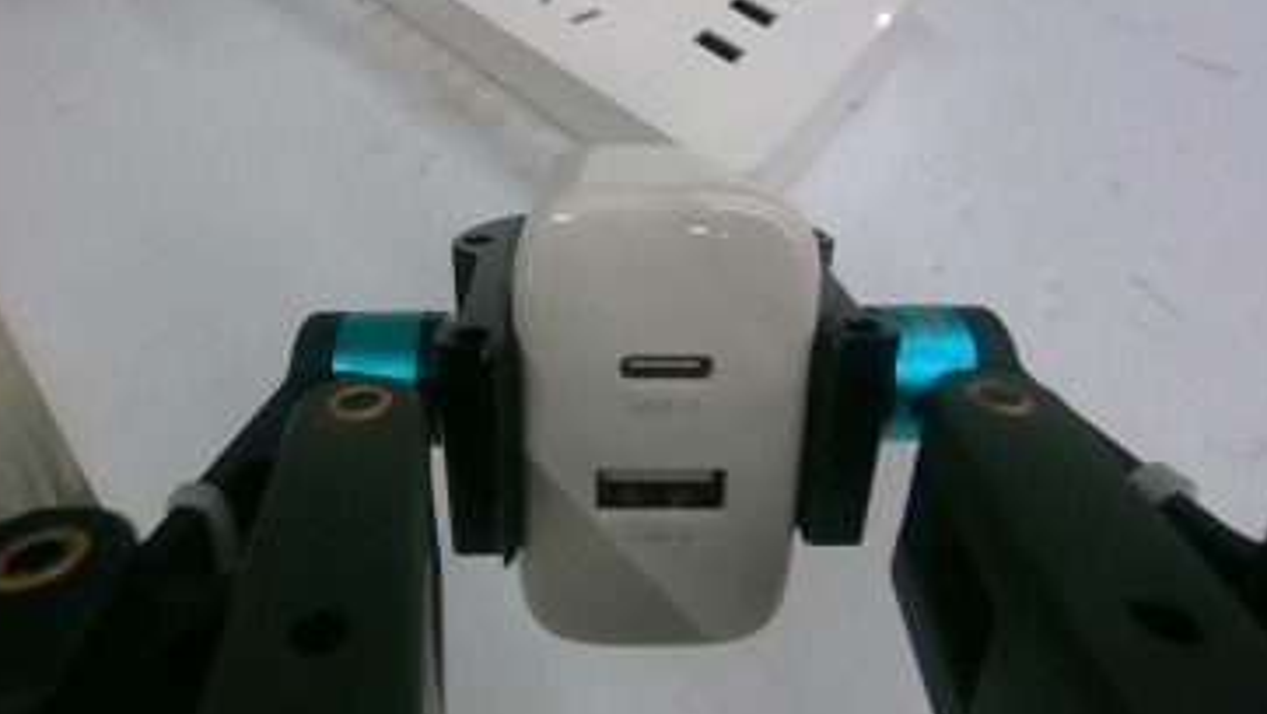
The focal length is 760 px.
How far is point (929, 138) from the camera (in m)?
0.21
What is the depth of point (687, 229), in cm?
8.6
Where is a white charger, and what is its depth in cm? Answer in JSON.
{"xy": [666, 411], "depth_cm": 9.1}
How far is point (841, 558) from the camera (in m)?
0.17
